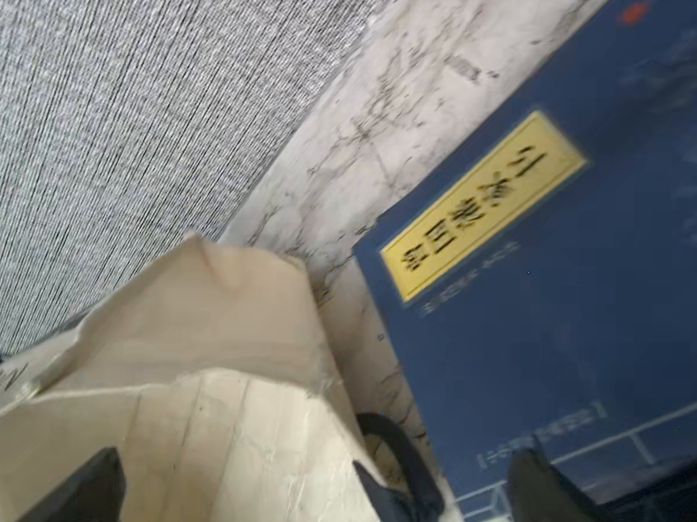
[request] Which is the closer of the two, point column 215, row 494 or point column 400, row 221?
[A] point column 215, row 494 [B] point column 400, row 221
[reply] [B]
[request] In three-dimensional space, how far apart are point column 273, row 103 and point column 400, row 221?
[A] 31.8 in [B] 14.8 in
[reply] [B]
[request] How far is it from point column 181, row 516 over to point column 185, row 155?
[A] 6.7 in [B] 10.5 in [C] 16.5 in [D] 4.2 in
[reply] [C]
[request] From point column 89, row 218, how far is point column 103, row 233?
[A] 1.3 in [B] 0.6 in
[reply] [A]
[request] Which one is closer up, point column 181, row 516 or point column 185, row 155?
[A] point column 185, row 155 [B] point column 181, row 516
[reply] [B]
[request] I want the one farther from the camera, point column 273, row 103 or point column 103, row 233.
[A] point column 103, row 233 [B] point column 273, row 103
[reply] [A]
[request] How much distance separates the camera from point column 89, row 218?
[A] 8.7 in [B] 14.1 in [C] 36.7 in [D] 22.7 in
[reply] [D]
